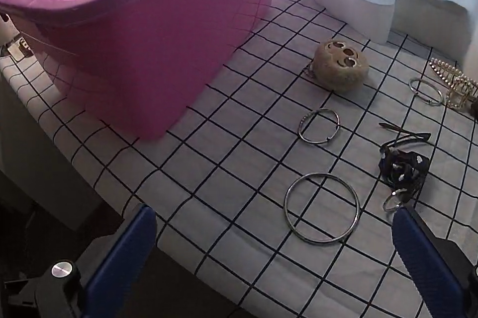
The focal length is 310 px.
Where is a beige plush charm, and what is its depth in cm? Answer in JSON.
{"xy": [339, 66], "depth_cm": 33.9}
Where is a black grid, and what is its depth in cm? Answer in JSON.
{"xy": [215, 181], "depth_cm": 28.8}
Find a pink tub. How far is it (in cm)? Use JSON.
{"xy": [132, 8], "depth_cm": 17.7}
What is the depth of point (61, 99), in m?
0.34
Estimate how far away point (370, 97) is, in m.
0.37
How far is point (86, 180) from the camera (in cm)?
27.7
